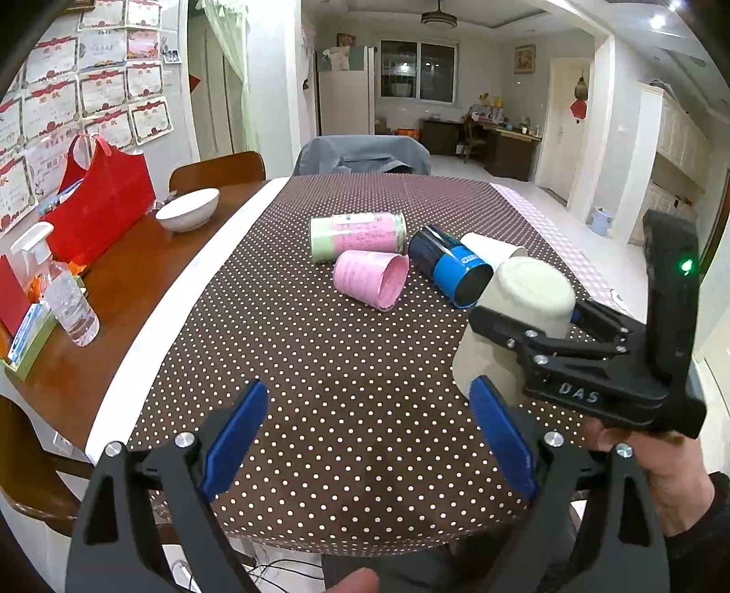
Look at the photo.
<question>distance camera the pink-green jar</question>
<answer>Estimated at 37.0 centimetres.</answer>
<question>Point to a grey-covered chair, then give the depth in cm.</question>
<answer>(363, 155), 94.8 centimetres</answer>
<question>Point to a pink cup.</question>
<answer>(372, 278)</answer>
